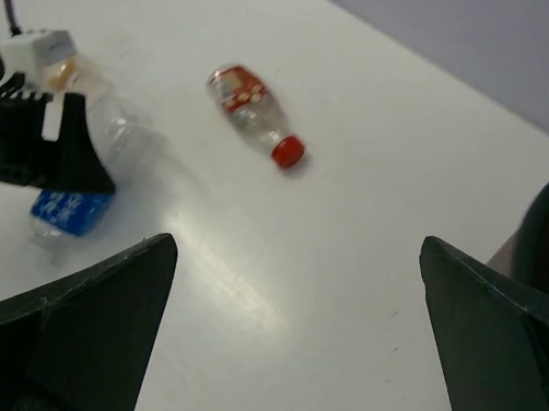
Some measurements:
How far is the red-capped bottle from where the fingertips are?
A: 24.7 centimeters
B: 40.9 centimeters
B
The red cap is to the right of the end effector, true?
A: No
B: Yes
A
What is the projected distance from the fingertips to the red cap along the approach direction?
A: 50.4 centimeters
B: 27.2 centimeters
B
